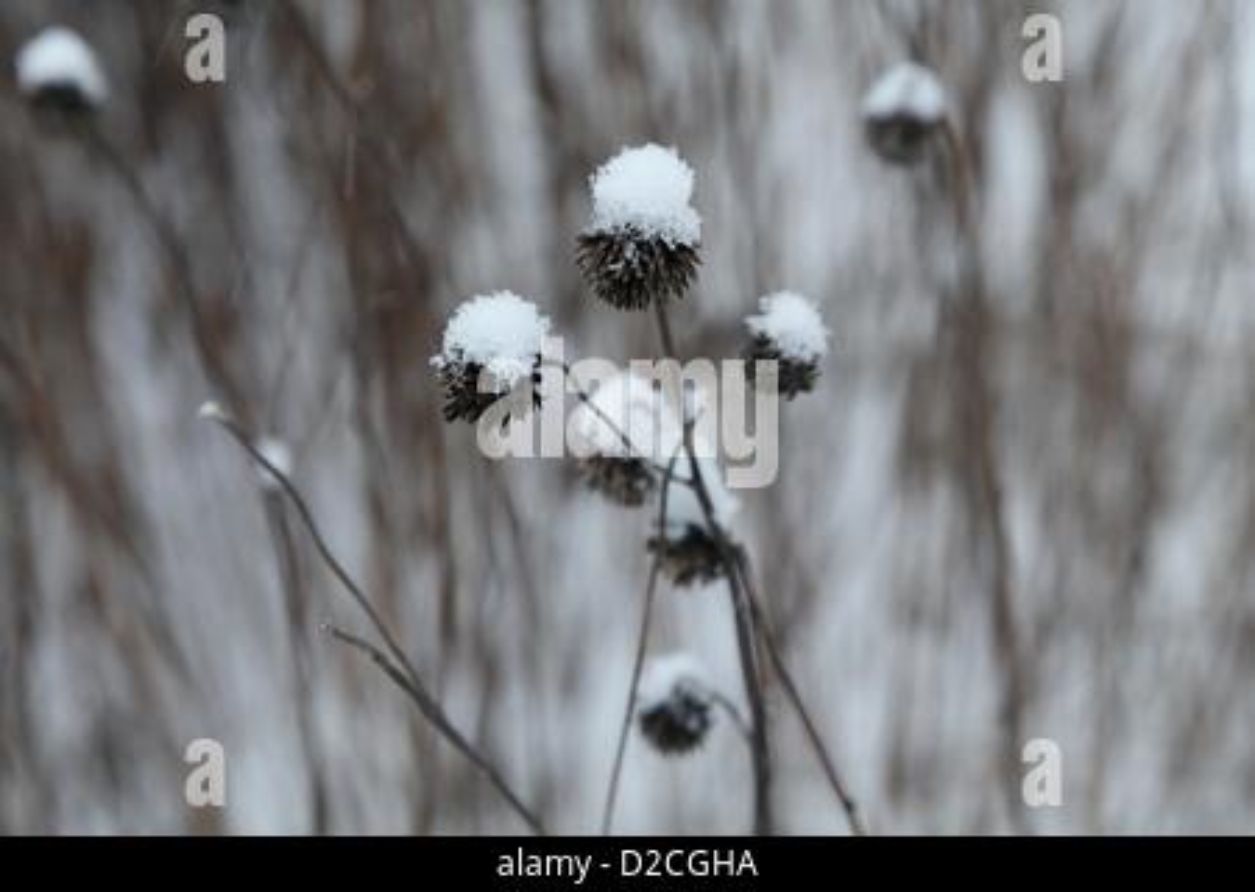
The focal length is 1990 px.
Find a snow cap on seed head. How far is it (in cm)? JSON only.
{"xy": [495, 338], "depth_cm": 28.6}
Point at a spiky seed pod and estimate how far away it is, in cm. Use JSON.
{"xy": [640, 229], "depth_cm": 28.5}
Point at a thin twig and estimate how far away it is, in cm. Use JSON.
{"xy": [737, 614], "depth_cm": 30.5}
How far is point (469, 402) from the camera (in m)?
0.29
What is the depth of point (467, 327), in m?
0.29
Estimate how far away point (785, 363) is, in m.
0.32
